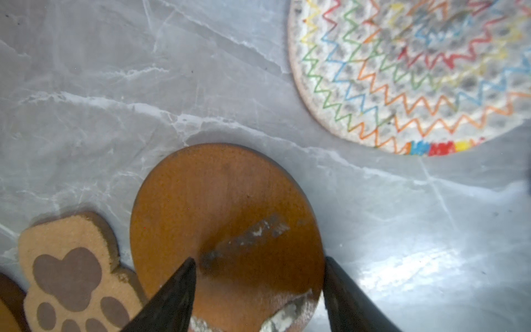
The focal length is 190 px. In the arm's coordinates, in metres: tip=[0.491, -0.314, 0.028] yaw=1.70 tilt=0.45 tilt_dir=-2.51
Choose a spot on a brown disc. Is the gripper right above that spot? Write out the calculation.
Brown disc: at (222, 209)
Going straight down, the gripper lands at: (257, 270)
Offset right in the picture ≈ -0.017 m
Offset up in the picture ≈ 0.029 m
Picture right, in the arm's axes = (cos(yaw), sin(yaw)) = (cos(1.70), sin(1.70)) = (-0.129, 0.992)
Picture up, in the arm's axes = (-sin(yaw), cos(yaw)) = (-0.992, -0.129)
Move = offset right × picture right + offset up × picture up = -0.017 × (-0.129, 0.992) + 0.029 × (-0.992, -0.129) = (-0.027, -0.021) m
Goal = tip + move = (0.491, -0.314) + (-0.027, -0.021) = (0.464, -0.335) m
Distance to move = √((-0.027)² + (-0.021)²) = 0.034 m
Lined up (within 0.02 m)? 0.034 ≥ 0.02, so no
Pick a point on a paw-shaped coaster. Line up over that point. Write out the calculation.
Paw-shaped coaster: at (85, 294)
Going straight down, the gripper lands at: (257, 270)
Offset right in the picture ≈ -0.124 m
Offset up in the picture ≈ -0.036 m
Picture right, in the arm's axes = (cos(yaw), sin(yaw)) = (cos(1.70), sin(1.70)) = (-0.129, 0.992)
Picture up, in the arm's axes = (-sin(yaw), cos(yaw)) = (-0.992, -0.129)
Move = offset right × picture right + offset up × picture up = -0.124 × (-0.129, 0.992) + (-0.036) × (-0.992, -0.129) = (0.052, -0.118) m
Goal = tip + move = (0.491, -0.314) + (0.052, -0.118) = (0.543, -0.432) m
Distance to move = √(0.052² + (-0.118)²) = 0.129 m
Already lined up (within 0.02 m)? 0.129 ≥ 0.02, so no
